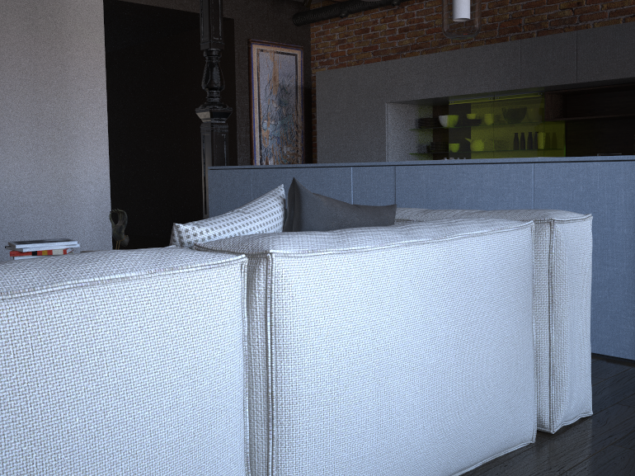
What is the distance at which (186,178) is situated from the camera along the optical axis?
8563 millimetres

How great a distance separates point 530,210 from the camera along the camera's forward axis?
2293mm

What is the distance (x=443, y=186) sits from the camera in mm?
3597

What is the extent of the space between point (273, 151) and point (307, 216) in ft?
20.6

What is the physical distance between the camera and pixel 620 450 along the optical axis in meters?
2.09

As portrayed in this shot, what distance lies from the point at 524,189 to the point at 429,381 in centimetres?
179

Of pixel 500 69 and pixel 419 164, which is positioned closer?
pixel 419 164

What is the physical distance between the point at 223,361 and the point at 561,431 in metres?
1.34

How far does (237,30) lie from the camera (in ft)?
25.4

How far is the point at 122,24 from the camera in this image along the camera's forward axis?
787cm

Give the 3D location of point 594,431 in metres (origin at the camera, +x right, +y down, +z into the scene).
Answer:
(0.84, 0.59, 2.23)

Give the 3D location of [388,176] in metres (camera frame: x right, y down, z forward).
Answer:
(0.37, -0.32, 3.85)

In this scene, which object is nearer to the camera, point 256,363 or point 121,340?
point 121,340

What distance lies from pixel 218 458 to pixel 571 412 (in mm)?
1341

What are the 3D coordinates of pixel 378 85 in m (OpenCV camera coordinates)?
(0.58, -1.43, 6.85)

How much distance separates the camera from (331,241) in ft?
5.32

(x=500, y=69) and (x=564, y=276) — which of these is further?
(x=500, y=69)

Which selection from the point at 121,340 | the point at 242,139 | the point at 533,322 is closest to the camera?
the point at 121,340

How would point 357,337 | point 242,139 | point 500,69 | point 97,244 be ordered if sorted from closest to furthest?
point 357,337, point 500,69, point 97,244, point 242,139

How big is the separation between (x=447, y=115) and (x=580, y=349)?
5.15m

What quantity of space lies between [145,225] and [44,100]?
3.16 metres

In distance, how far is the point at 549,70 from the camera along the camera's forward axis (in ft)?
18.4

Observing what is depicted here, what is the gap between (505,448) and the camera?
2.07 meters
